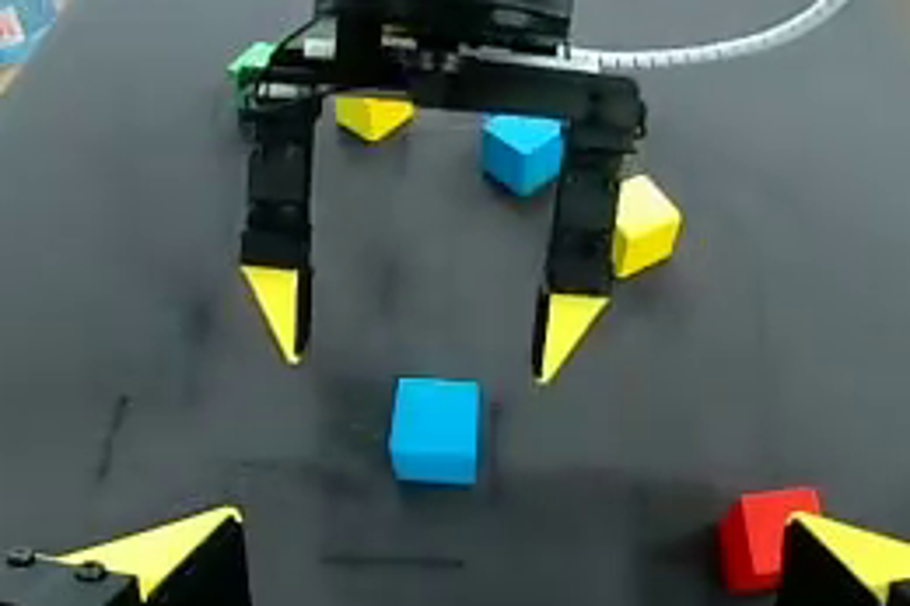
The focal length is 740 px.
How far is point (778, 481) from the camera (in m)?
0.278
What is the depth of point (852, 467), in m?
0.281
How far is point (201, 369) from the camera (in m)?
0.301
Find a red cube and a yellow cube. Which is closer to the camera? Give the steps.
Red cube: at (750, 537), depth ~ 23.3 cm
Yellow cube: at (652, 222), depth ~ 32.3 cm
Depths: 23.3 < 32.3
Closer: red cube
